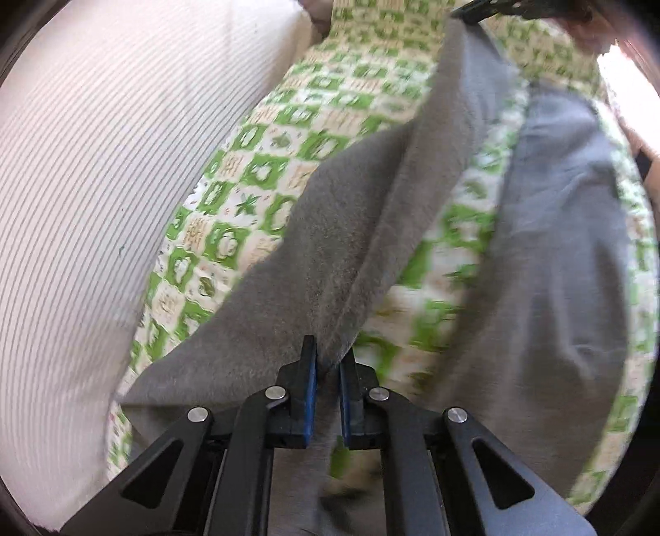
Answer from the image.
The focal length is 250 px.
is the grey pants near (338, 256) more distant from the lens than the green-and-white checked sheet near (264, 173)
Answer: Nope
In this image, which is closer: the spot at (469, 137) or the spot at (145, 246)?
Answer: The spot at (469, 137)
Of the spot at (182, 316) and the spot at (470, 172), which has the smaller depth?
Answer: The spot at (470, 172)
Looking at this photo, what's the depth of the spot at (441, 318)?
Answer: 151 millimeters
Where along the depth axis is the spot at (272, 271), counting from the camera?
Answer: 150 millimeters
